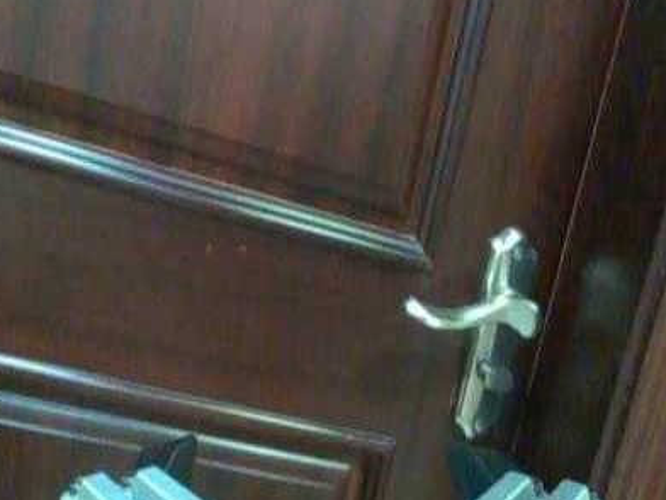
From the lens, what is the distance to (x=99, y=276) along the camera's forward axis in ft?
1.465

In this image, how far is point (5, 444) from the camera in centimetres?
45.4

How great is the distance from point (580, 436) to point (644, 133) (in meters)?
0.188

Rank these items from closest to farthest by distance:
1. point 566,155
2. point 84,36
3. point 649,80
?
1. point 84,36
2. point 649,80
3. point 566,155

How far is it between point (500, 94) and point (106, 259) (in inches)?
13.69

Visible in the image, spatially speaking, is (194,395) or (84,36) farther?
(194,395)

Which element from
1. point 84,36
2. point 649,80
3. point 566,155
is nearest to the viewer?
point 84,36

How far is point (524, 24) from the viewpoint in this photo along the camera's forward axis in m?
0.480

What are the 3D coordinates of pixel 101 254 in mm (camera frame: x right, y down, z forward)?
(-191, 3, 444)

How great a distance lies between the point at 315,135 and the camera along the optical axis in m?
0.463

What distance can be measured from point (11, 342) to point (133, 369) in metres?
0.101

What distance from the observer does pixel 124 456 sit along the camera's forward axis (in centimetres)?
47.6

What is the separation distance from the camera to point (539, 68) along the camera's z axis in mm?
488

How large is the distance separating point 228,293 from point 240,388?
0.067m

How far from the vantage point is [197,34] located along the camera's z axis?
0.433 m

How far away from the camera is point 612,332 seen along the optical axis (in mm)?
453

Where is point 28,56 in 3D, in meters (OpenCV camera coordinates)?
(-0.234, -0.111, 0.412)

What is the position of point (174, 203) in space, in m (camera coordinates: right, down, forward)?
(-0.131, -0.029, 0.449)

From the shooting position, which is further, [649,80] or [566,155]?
[566,155]

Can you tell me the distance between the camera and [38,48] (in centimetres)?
41.2

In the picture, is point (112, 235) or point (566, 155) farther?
point (566, 155)

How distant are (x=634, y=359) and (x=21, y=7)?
0.505 m

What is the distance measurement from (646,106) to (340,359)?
0.290 m
